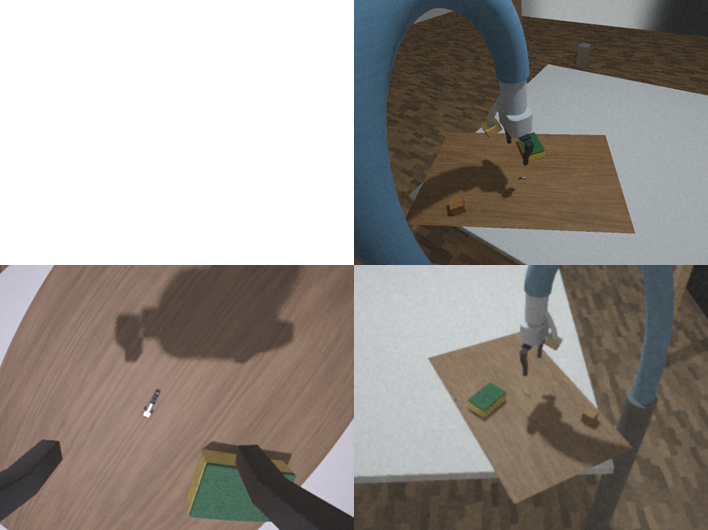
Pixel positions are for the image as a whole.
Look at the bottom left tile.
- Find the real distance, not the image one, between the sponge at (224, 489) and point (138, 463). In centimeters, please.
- Roughly 8.7 cm.
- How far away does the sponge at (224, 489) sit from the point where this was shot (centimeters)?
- Roughly 20.6 cm.
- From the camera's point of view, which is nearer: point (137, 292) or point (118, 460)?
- Point (137, 292).
